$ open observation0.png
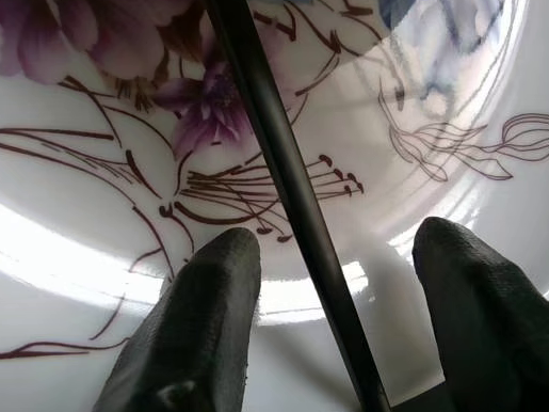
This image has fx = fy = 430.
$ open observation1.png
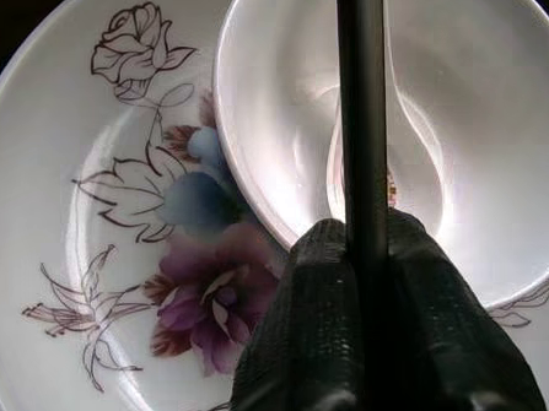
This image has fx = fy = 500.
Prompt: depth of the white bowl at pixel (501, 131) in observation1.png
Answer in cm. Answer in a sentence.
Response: The distance from the camera to the white bowl at pixel (501, 131) in observation1.png comes out to 16.1 cm.

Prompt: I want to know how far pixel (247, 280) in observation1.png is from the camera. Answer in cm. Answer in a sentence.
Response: Pixel (247, 280) in observation1.png has a depth from the camera of 17.3 cm.

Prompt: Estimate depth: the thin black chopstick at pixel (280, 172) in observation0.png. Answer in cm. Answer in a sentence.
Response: Seen from the camera, the thin black chopstick at pixel (280, 172) in observation0.png lies at a depth of 9.0 cm.

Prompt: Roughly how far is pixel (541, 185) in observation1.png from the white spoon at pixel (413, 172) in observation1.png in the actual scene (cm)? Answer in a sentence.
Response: distance from pixel (541, 185) in observation1.png to the white spoon at pixel (413, 172) in observation1.png is roughly 4.2 cm

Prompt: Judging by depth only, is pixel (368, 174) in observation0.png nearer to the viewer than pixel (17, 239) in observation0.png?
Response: Nope.

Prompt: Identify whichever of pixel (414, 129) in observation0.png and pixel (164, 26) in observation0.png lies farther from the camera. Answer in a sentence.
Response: Of pixel (414, 129) in observation0.png and pixel (164, 26) in observation0.png, the more remote from the camera is pixel (414, 129) in observation0.png.

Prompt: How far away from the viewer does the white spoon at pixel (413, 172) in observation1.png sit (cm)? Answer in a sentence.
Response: Relative to the camera, the white spoon at pixel (413, 172) in observation1.png sits at a depth of 17.0 cm.

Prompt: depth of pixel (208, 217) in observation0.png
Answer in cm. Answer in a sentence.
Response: Relative to the camera, pixel (208, 217) in observation0.png sits at a depth of 10.9 cm.

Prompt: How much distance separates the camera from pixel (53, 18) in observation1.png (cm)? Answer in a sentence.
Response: The range from the camera to pixel (53, 18) in observation1.png is 15.3 cm.

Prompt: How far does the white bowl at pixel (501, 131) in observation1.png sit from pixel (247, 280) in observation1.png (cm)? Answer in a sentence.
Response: The direct distance between pixel (247, 280) in observation1.png and the white bowl at pixel (501, 131) in observation1.png works out to 10.0 cm.

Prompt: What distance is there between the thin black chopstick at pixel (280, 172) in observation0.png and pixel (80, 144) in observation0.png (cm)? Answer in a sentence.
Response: The distance separating the thin black chopstick at pixel (280, 172) in observation0.png and pixel (80, 144) in observation0.png is roughly 4.6 cm.

